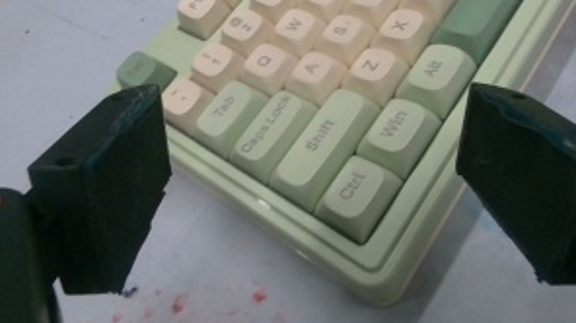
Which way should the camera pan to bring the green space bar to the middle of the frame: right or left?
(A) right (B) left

(A) right

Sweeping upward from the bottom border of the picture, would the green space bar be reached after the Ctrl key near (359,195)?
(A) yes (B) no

(A) yes

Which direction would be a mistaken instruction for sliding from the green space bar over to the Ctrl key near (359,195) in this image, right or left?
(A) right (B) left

(A) right

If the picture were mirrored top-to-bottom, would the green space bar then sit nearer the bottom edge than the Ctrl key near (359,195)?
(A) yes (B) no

(A) yes

